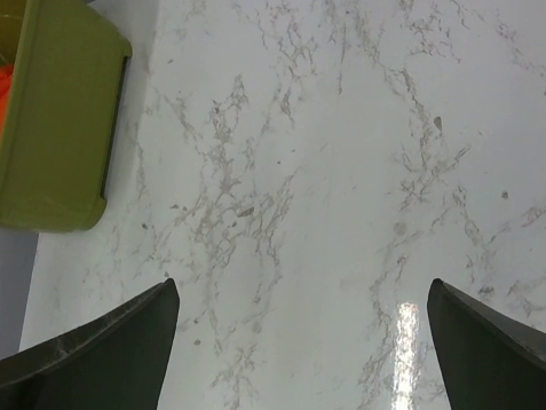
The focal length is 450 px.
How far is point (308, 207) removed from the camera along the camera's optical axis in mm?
485

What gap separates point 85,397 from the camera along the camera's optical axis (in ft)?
0.294

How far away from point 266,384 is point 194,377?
109mm

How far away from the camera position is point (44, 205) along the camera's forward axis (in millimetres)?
629

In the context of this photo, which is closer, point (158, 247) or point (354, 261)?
point (354, 261)

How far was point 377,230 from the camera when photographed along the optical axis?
43.2 cm

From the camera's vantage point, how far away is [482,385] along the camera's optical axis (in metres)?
0.100

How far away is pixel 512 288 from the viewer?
34.9 centimetres

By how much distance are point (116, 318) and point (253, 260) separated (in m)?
0.407

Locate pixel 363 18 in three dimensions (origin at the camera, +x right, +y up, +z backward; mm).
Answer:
(100, 204, -496)

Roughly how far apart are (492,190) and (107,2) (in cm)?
75.5

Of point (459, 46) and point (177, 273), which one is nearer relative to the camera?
point (459, 46)

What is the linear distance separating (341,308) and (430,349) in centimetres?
9.5

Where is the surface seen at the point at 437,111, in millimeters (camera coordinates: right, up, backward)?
(158, 89, -421)

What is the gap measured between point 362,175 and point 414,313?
147mm

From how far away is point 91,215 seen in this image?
695 mm

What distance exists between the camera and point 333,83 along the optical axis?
1.644ft

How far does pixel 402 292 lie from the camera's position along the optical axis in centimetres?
40.4

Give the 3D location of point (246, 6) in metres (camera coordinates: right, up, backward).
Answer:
(-0.034, 0.264, -0.614)

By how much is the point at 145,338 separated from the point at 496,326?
89mm

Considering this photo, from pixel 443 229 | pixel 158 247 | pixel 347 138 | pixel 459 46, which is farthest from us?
pixel 158 247

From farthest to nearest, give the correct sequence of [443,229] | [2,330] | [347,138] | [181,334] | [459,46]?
[2,330] → [181,334] → [347,138] → [459,46] → [443,229]

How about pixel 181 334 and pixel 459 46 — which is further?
pixel 181 334
